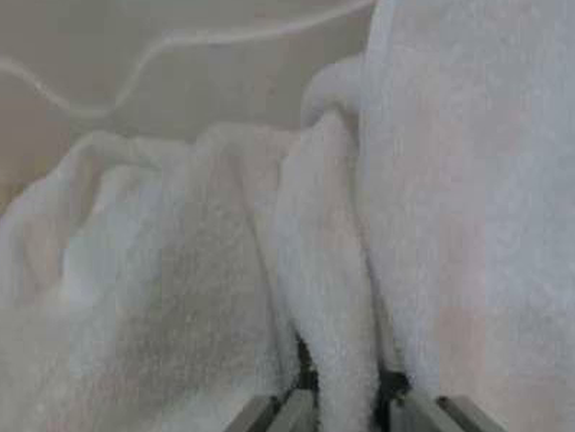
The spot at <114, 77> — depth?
about 17.2 inches
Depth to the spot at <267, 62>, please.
about 17.7 inches
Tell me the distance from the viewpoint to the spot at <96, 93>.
about 17.4 inches
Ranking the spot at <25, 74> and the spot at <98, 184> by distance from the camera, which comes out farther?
the spot at <25, 74>
